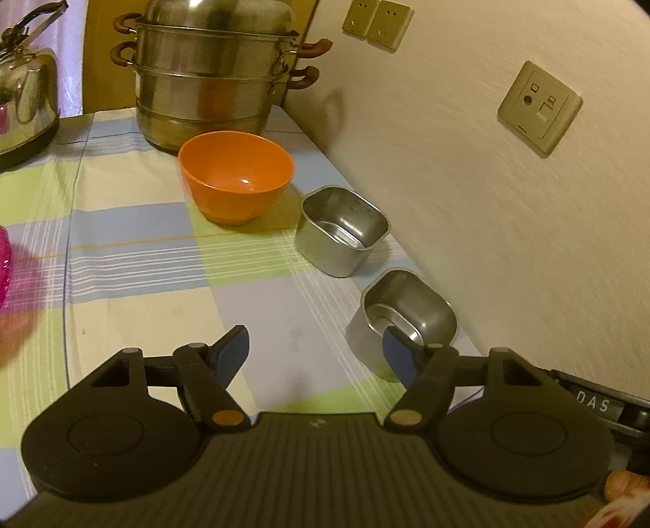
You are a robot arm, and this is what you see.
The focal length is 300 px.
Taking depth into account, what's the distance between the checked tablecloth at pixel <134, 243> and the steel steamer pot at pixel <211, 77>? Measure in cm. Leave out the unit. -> 25.1
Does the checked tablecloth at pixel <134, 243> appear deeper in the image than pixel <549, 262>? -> Yes.
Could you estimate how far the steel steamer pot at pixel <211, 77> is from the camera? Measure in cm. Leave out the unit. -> 35.6
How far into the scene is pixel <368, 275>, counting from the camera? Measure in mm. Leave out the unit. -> 400
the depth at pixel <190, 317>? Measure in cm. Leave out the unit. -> 28.4
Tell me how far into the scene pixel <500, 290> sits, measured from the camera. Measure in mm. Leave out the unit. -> 336
